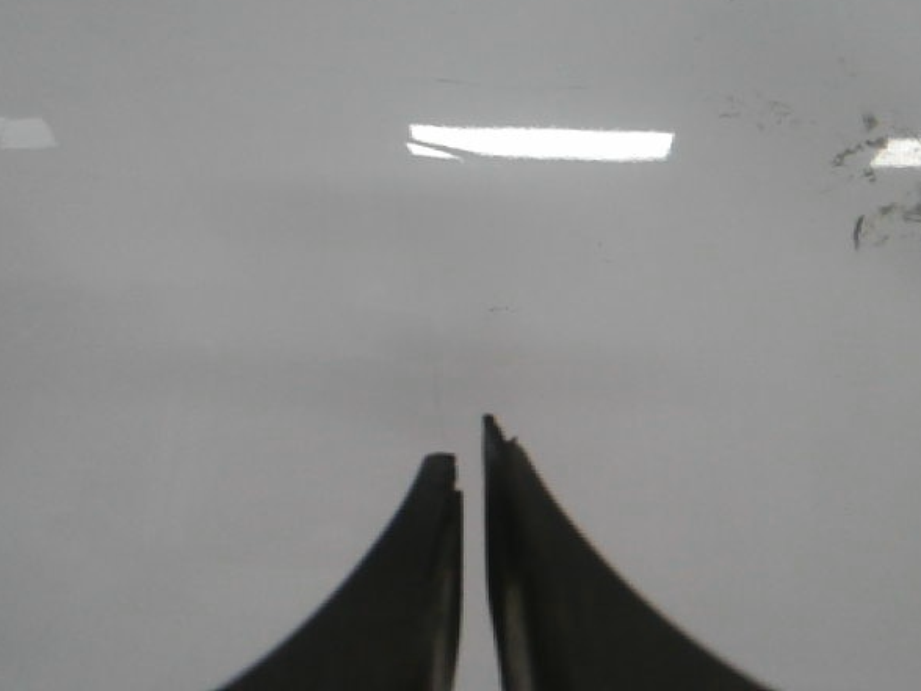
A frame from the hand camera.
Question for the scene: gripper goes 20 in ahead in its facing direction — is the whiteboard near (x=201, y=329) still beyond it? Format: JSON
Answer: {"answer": false}
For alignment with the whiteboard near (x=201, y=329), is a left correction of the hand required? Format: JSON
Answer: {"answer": true}
